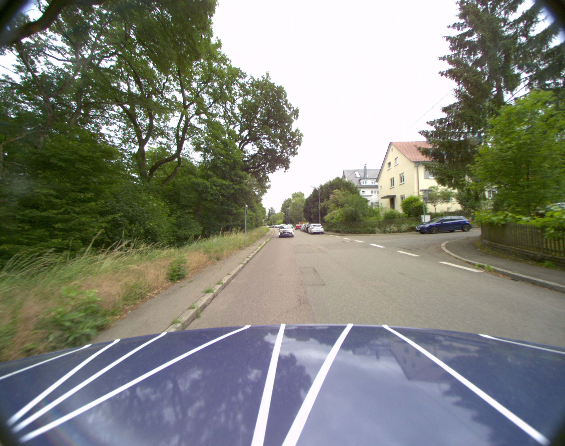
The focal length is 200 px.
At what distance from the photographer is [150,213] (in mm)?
10617

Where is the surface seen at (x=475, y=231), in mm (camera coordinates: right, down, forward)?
(15714, 523, 16272)

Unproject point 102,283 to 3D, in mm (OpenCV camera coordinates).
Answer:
(-3394, 1091, 3720)

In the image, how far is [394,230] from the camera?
66.3ft

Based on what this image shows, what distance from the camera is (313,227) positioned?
26282 millimetres

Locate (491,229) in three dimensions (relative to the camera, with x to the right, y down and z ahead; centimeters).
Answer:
(843, 18, 804)

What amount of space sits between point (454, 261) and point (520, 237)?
1.89 metres

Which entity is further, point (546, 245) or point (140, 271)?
point (546, 245)

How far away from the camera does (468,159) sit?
12.0m

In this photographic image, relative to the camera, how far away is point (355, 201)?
864 inches

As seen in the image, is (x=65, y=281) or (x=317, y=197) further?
(x=317, y=197)

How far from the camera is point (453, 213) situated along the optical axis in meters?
20.2

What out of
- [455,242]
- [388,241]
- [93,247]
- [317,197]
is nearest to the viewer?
[93,247]

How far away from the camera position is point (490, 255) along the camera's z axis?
794 cm

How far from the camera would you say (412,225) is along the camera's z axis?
19.9m

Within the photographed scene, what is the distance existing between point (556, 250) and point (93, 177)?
14959mm

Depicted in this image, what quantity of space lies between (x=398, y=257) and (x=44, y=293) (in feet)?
34.4

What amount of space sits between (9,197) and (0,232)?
1007mm

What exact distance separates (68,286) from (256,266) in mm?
5253

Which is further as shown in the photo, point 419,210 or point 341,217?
point 341,217

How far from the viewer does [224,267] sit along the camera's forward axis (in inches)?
296

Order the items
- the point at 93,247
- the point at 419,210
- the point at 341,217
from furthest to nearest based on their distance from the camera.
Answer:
the point at 341,217
the point at 419,210
the point at 93,247

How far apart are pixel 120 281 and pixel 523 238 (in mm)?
11278
